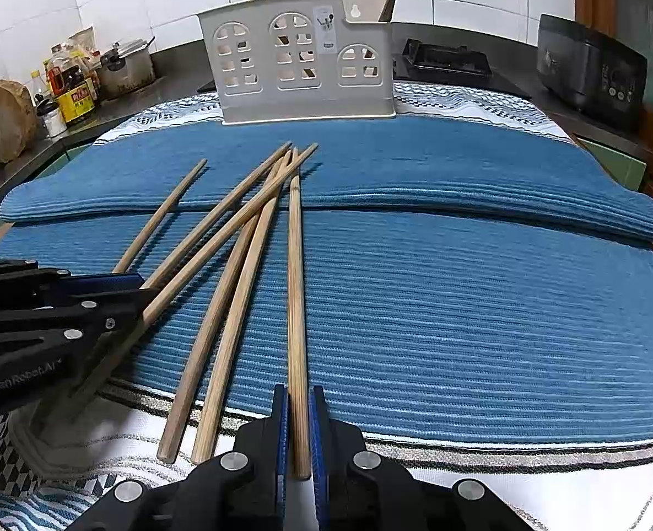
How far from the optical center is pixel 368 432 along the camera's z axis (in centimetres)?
11.3

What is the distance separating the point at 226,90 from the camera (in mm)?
326

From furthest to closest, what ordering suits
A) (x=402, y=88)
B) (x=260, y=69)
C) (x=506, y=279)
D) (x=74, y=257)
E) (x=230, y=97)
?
(x=402, y=88) → (x=230, y=97) → (x=260, y=69) → (x=74, y=257) → (x=506, y=279)

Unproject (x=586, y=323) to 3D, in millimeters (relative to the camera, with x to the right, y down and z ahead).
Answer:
(140, 25, 140)

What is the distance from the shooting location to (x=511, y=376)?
0.408 feet

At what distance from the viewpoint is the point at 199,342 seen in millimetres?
139

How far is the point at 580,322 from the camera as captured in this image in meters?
0.142

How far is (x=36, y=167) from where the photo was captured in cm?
62.8

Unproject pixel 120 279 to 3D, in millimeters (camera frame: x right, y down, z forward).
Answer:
(-109, 4, 157)

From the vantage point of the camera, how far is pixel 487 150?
0.271 metres

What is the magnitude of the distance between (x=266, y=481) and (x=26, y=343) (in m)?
0.088

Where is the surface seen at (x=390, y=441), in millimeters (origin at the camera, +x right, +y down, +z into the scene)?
(24, 63, 110)

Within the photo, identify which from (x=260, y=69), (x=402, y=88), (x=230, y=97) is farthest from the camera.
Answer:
(x=402, y=88)

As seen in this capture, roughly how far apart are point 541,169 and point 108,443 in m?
0.353

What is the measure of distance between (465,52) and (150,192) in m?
0.840

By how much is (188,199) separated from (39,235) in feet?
0.598

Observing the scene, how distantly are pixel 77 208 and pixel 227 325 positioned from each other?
22.2 cm

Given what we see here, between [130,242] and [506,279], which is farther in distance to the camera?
[130,242]

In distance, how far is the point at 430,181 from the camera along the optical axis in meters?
0.219

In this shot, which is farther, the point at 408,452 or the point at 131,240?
the point at 131,240

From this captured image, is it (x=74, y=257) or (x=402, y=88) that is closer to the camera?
(x=74, y=257)

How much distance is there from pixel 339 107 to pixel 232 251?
0.227 meters

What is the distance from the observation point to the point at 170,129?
379mm
